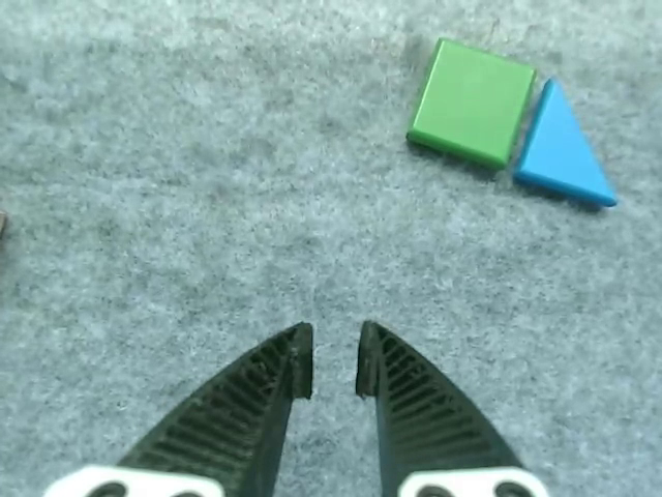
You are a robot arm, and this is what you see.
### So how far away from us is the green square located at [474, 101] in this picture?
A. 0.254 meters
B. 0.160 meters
B

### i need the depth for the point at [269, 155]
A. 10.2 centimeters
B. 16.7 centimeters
B

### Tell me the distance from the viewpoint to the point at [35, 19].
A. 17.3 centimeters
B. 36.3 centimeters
A

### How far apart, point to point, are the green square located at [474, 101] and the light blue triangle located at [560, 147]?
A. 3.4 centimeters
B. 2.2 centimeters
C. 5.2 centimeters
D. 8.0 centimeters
A

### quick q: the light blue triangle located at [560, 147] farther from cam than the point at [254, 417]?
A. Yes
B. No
A

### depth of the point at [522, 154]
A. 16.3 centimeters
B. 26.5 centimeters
A

